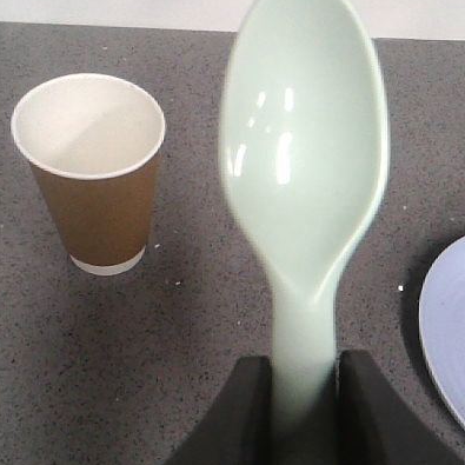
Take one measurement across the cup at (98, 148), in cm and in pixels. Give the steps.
Physical span ~ 13.0 cm
Opposite edges: (64, 75), (145, 247)
Span in the image = sqrt((145 - 64)**2 + (247 - 75)**2) = 190 px
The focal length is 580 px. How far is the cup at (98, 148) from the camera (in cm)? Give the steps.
Depth = focal length * physical span / span in the image = 580 * 13.0 / 190 = 39.7 cm
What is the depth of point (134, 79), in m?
0.57
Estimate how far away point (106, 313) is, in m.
0.43
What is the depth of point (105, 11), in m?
0.60
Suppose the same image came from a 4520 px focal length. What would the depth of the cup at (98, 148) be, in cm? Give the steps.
Depth = focal length * physical span / span in the image = 4520 * 13.0 / 190 = 309.3 cm
